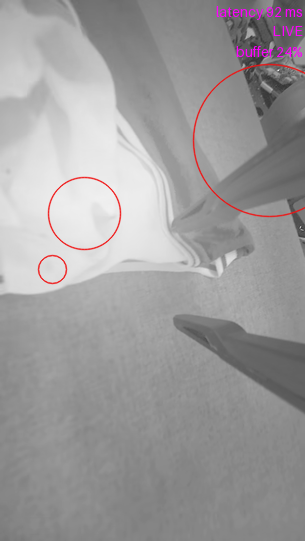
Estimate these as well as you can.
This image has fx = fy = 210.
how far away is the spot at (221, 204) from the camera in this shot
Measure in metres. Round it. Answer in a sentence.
From the viewpoint of this photo, the spot at (221, 204) is 0.07 m away.
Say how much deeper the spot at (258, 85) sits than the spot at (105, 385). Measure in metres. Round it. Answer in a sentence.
The front-to-back separation from the spot at (105, 385) back to the spot at (258, 85) is 0.44 m.
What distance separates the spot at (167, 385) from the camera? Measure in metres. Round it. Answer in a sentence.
The z-distance from the camera to the spot at (167, 385) is 0.12 m.
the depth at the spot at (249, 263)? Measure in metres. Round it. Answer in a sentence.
Looking through the camera, the spot at (249, 263) is about 0.15 m away.
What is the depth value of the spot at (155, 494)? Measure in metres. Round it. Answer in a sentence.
In camera coordinates, the spot at (155, 494) has a depth of 0.11 m.
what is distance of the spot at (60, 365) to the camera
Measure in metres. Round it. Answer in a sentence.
The scene depth at the spot at (60, 365) is 0.10 m.
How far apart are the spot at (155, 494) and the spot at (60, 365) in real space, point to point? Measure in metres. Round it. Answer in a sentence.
The segment joining the spot at (155, 494) and the spot at (60, 365) has a length of 0.09 m.
